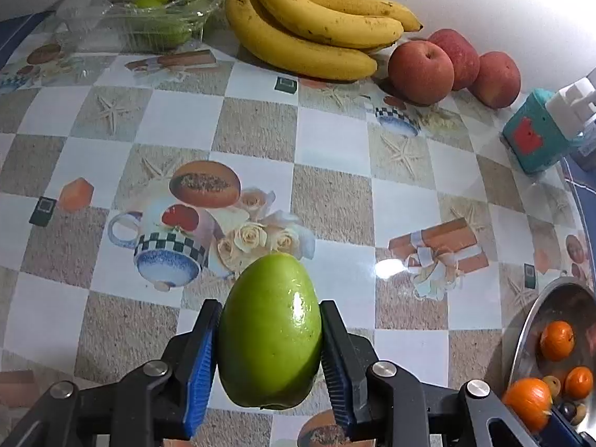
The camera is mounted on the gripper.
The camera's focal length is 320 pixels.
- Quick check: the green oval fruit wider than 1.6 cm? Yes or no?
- Yes
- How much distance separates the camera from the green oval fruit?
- Around 8.9 cm
